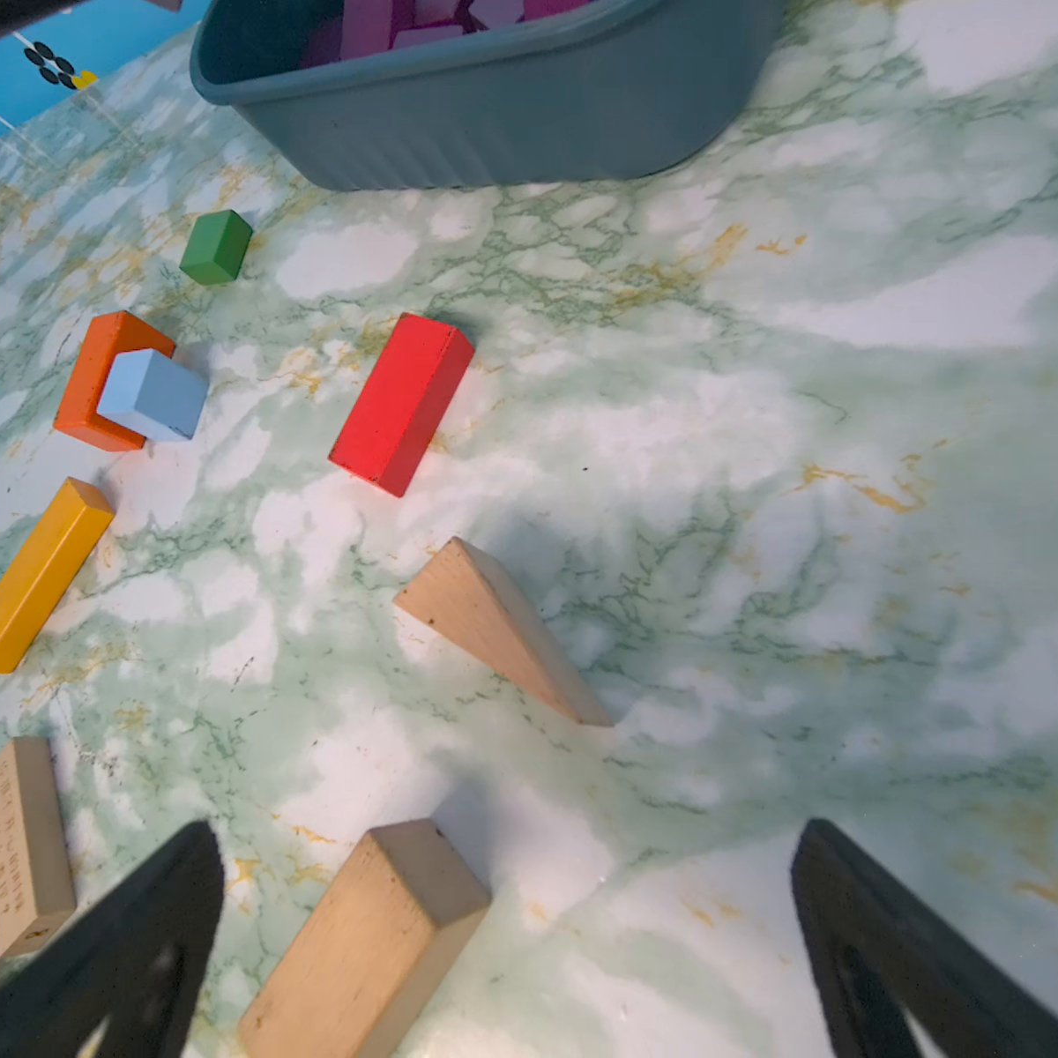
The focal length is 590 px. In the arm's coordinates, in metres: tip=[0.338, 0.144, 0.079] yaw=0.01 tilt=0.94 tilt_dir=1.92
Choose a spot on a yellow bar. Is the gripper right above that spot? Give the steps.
Yellow bar: pixel (78, 516)
Going straight down, the gripper lands at: (603, 829)
Offset right in the image ≈ -0.243 m
Offset up in the image ≈ 0.117 m
Image right, in the arm's axes = (cos(yaw), sin(yaw)) = (cos(0.01), sin(0.01)) = (1.000, 0.010)
Image up, in the arm's axes = (-sin(yaw), cos(yaw)) = (-0.010, 1.000)
Move = offset right × image right + offset up × image up = -0.243 × (1.000, 0.010) + 0.117 × (-0.010, 1.000) = (-0.244, 0.115) m
New position = tip + move = (0.338, 0.144) + (-0.244, 0.115) = (0.094, 0.259) m
Distance to move = √((-0.244)² + 0.115²) = 0.270 m
Lined up (within 0.02 m)? 0.270 ≥ 0.02, so no
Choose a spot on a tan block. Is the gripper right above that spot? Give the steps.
Tan block: pixel (361, 972)
Going straight down, the gripper lands at: (603, 829)
Offset right in the image ≈ -0.053 m
Offset up in the image ≈ -0.028 m
Image right, in the arm's axes = (cos(yaw), sin(yaw)) = (cos(0.01), sin(0.01)) = (1.000, 0.010)
Image up, in the arm's axes = (-sin(yaw), cos(yaw)) = (-0.010, 1.000)
Move = offset right × image right + offset up × image up = -0.053 × (1.000, 0.010) + (-0.028) × (-0.010, 1.000) = (-0.053, -0.029) m
New position = tip + move = (0.338, 0.144) + (-0.053, -0.029) = (0.285, 0.115) m
Distance to move = √((-0.053)² + (-0.029)²) = 0.060 m
Lined up (within 0.02 m)? 0.060 ≥ 0.02, so no
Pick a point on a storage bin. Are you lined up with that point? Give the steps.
Storage bin: pixel (595, 93)
Going straight down, the gripper lands at: (603, 829)
Offset right in the image ≈ 0.022 m
Offset up in the image ≈ 0.187 m
Image right, in the arm's axes = (cos(yaw), sin(yaw)) = (cos(0.01), sin(0.01)) = (1.000, 0.010)
Image up, in the arm's axes = (-sin(yaw), cos(yaw)) = (-0.010, 1.000)
Move = offset right × image right + offset up × image up = 0.022 × (1.000, 0.010) + 0.187 × (-0.010, 1.000) = (0.020, 0.187) m
New position = tip + move = (0.338, 0.144) + (0.020, 0.187) = (0.358, 0.331) m
Distance to move = √(0.020² + 0.187²) = 0.188 m
Lined up (within 0.02 m)? 0.188 ≥ 0.02, so no
